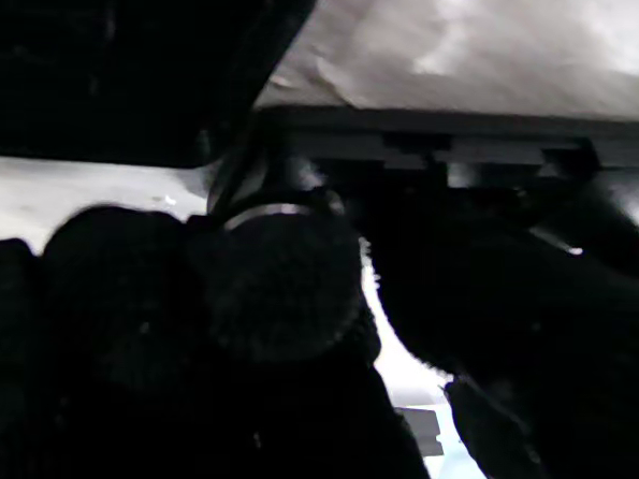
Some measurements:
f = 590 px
How far away from the viewer does the spot at (0, 185) sit? (in centimetres) Just the number.
9.1
Which is further into the scene, the spot at (566, 201) or the spot at (64, 116)?
spot at (566, 201)
What's the distance from my viewpoint to the spot at (568, 40)? (in centimetres) Just the number.
8.5
Camera-to-spot at (218, 134) range? (in centimetres) Just the number.
7.6
From the camera, how far is the spot at (492, 180)? (in centimetres) Just the number.
9.7
Where along the depth axis is the spot at (87, 118), counting from the camera? (in centimetres) Just the number.
7.0
